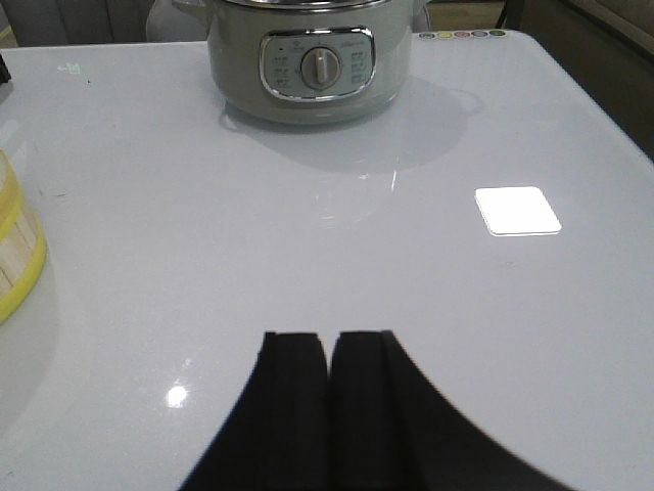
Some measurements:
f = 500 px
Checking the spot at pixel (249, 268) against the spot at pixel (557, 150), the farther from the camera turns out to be the spot at pixel (557, 150).
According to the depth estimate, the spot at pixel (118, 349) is 365 millimetres from the camera.
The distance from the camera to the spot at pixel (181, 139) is 581 millimetres.
